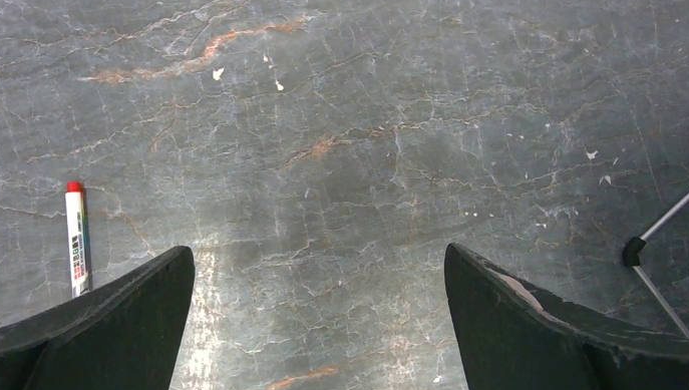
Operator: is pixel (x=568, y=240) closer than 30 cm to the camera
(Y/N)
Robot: N
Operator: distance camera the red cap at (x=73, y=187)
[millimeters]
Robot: 294 mm
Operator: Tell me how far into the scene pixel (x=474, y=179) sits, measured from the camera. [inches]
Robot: 14.0 in
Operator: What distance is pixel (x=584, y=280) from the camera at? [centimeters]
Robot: 36.4 cm
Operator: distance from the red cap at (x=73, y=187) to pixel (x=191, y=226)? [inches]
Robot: 3.3 in
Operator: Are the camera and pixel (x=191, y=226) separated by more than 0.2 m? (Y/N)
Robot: Y
